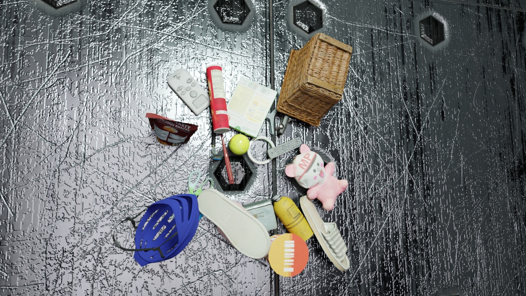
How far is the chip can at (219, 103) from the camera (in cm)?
118.9
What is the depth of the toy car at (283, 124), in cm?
125.7
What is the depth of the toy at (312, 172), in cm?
124.0
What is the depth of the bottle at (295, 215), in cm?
121.0
